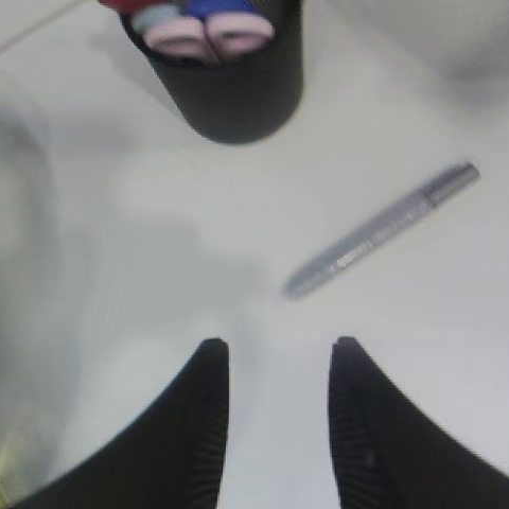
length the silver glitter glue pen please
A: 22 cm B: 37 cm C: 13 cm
C: 13 cm
